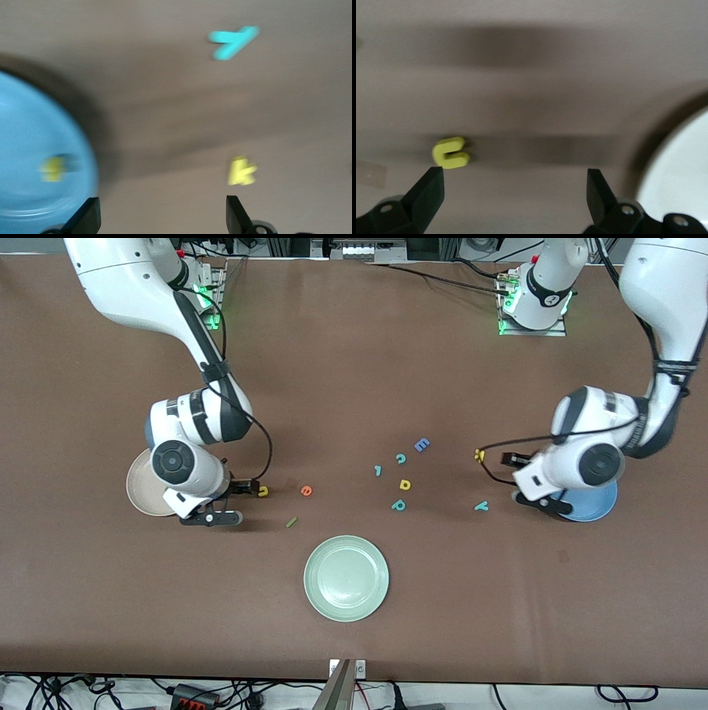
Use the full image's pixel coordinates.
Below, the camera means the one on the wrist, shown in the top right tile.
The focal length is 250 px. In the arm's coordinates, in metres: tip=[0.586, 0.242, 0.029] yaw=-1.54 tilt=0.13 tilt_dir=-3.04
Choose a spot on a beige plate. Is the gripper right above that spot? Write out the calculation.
Beige plate: pixel (684, 178)
Where the gripper would land: (519, 148)
Offset right in the picture ~ 0.137 m
Offset up in the picture ~ -0.029 m
Picture right, in the arm's axes = (cos(yaw), sin(yaw)) = (cos(-1.54), sin(-1.54)) = (0.031, -1.000)
Picture up, in the arm's axes = (-sin(yaw), cos(yaw)) = (1.000, 0.031)
Move = offset right * picture right + offset up * picture up = 0.137 * (0.031, -1.000) + (-0.029) * (1.000, 0.031) = (-0.025, -0.138) m
Goal = tip + move = (0.586, 0.242) + (-0.025, -0.138) = (0.561, 0.104) m
Length of the move = sqrt((-0.025)**2 + (-0.138)**2) = 0.140 m
Lined up (within 0.02 m)? 0.140 >= 0.02, so no
